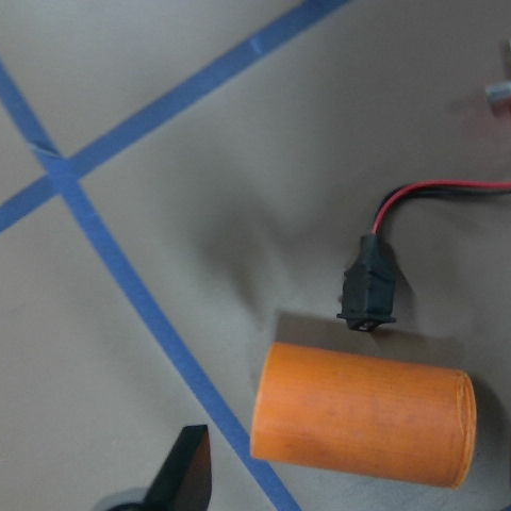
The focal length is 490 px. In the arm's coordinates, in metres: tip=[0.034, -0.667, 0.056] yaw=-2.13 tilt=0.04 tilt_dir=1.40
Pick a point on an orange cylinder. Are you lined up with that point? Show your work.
Orange cylinder: pixel (363, 413)
Where the gripper would land: (354, 403)
Offset right in the image ~ 0.004 m
Offset up in the image ~ -0.004 m
Image right, in the arm's axes = (cos(yaw), sin(yaw)) = (cos(-2.13), sin(-2.13)) = (-0.531, -0.848)
Image up, in the arm's axes = (-sin(yaw), cos(yaw)) = (0.848, -0.531)
Move = offset right * image right + offset up * image up = 0.004 * (-0.531, -0.848) + (-0.004) * (0.848, -0.531) = (-0.006, -0.001) m
New position = tip + move = (0.034, -0.667) + (-0.006, -0.001) = (0.028, -0.668) m
Length of the move = sqrt((-0.006)**2 + (-0.001)**2) = 0.006 m
Lined up (within 0.02 m)? 0.006 < 0.02, so yes
